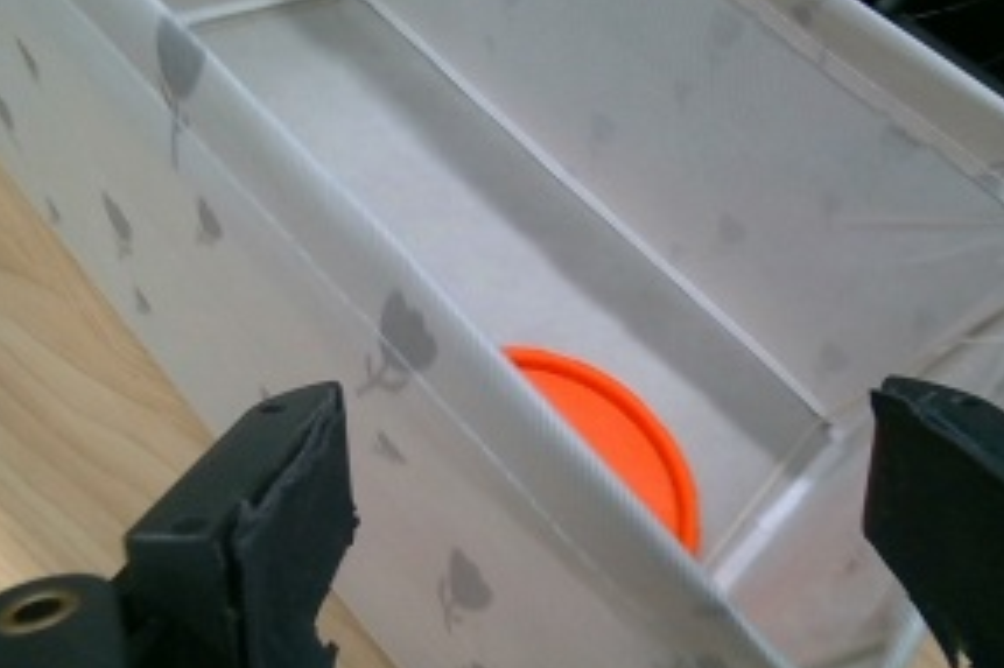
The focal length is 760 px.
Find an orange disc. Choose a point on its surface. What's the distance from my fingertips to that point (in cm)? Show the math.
Where the fingertips would meet: pixel (608, 414), depth ≈ 11.2 cm
Orange disc: pixel (589, 396), depth ≈ 38.9 cm
Ahead = object depth − fingertip depth = 38.9 − 11.2 = 27.7 cm
Right of the fingertips ≈ 1.2 cm
Down from the fingertips ≈ 0.7 cm
Total distance = √(ahead² + right² + down²) = √(27.7² + 1.2² + 0.7²) = 27.7 cm
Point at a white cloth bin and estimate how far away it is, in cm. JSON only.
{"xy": [383, 162], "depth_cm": 46.1}
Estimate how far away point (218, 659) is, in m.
0.066
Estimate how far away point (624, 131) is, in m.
0.456
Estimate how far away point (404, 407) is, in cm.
18.5
